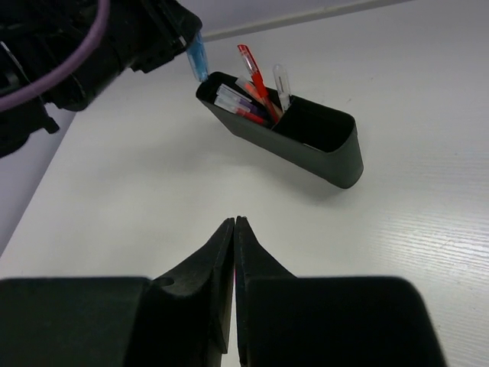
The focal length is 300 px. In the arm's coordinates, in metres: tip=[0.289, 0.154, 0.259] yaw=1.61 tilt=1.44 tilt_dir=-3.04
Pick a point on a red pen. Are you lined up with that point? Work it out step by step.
Red pen: pixel (252, 66)
Where the gripper would land if lowered straight down: (335, 303)
Offset right in the picture ≈ -0.029 m
Offset up in the picture ≈ 0.251 m
Picture right, in the arm's axes = (cos(yaw), sin(yaw)) = (cos(1.61), sin(1.61)) = (-0.039, 0.999)
Picture up, in the arm's axes = (-sin(yaw), cos(yaw)) = (-0.999, -0.039)
Move = offset right * picture right + offset up * picture up = -0.029 * (-0.039, 0.999) + 0.251 * (-0.999, -0.039) = (-0.250, -0.039) m
Goal = tip + move = (0.289, 0.154) + (-0.250, -0.039) = (0.039, 0.115) m
Length of the move = sqrt((-0.250)^2 + (-0.039)^2) = 0.253 m
Lined up (within 0.02 m)? 0.253 >= 0.02, so no
